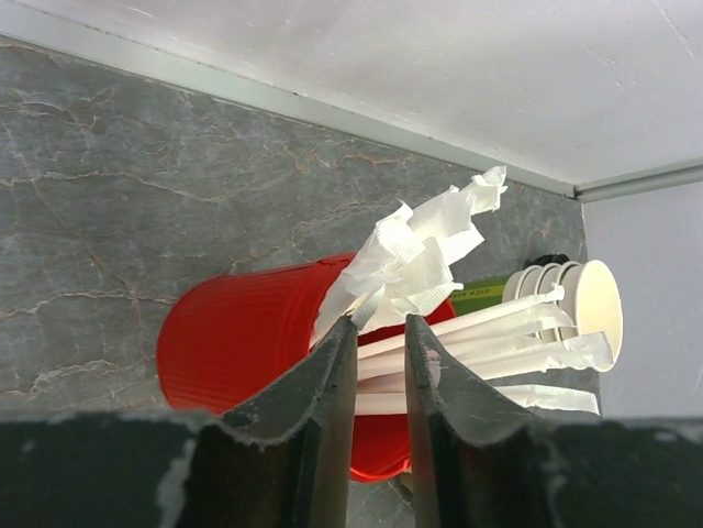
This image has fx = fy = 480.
point [696, 272] camera depth (centimeters) = 66.7
depth to point [614, 95] (centimeters) = 43.7
more remote of point [677, 292] and point [44, 201] = point [677, 292]
which nearer point [86, 386] vs point [700, 230] = point [86, 386]
depth to point [126, 191] (centimeters) = 29.7
estimated 3D distance, point [126, 191] to point [44, 201] (centimeters) = 4.3
distance between point [696, 272] and point [677, 292] (centimeters) = 4.0
